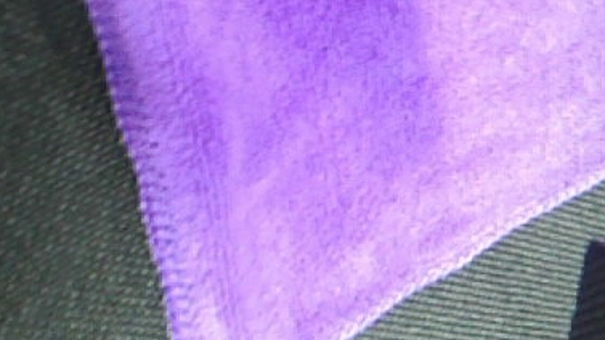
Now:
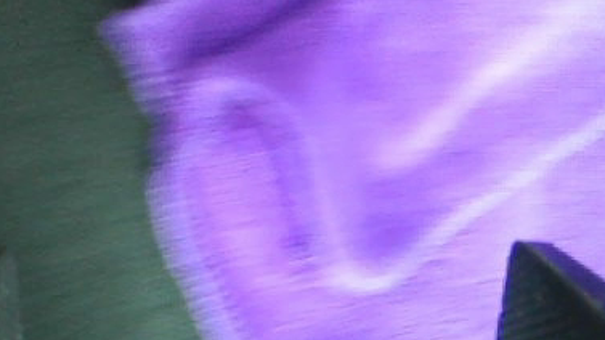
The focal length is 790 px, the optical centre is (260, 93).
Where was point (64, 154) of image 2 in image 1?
out of view
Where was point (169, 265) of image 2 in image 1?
out of view
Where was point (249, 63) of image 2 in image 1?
out of view
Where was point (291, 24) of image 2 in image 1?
out of view
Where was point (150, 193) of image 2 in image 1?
out of view
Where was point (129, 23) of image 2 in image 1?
out of view
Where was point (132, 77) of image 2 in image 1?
out of view
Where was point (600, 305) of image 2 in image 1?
on the gripper
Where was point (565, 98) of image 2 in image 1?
out of view
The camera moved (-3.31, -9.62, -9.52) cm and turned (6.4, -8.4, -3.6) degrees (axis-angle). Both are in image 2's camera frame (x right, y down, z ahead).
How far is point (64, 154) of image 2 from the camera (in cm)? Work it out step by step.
In image 1: out of view, so can't triangulate
Estimated depth ≈ 17.9 cm
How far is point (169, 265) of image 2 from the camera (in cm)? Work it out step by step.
In image 1: out of view, so can't triangulate
Estimated depth ≈ 19.1 cm
